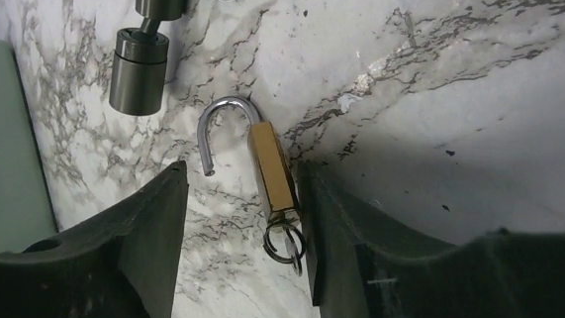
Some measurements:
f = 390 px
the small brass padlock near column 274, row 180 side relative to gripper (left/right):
right
